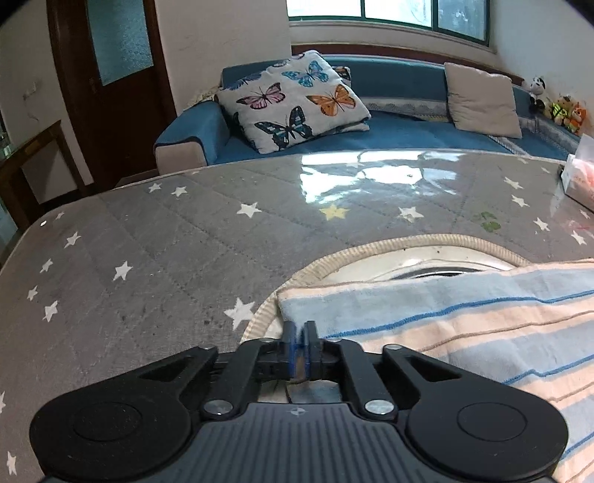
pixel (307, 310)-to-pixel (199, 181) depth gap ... 14.8 cm
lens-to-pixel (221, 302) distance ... 19.1 cm
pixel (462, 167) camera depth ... 31.4 cm
